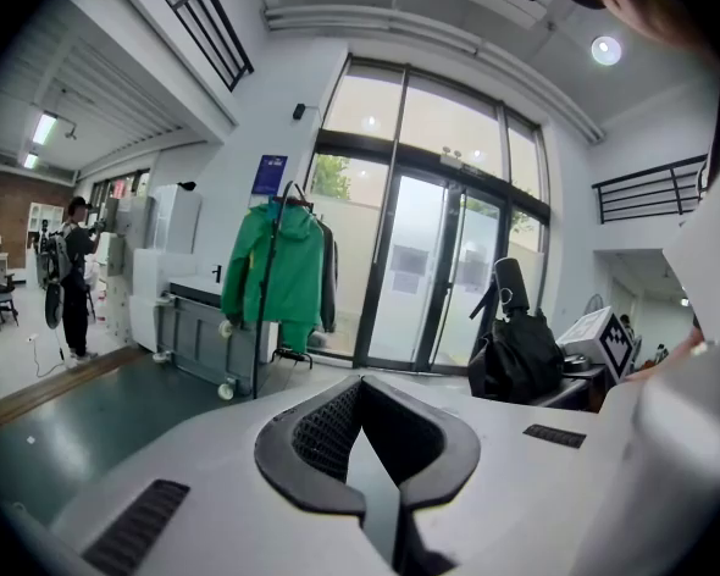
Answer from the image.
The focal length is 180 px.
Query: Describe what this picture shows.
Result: A wide-angle view over a gripper shows a bright indoor space with tall glass doors, a green jacket hanging on a stand, a black bag, and a person standing on the left.
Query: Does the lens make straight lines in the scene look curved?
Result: Yes, the wide-angle view bends straight lines, especially toward the edges.
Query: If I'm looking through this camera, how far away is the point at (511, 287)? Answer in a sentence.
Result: The distance between the lens and the point at (511, 287) is 0.18 m.
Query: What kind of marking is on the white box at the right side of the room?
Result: A black and white square marker pattern
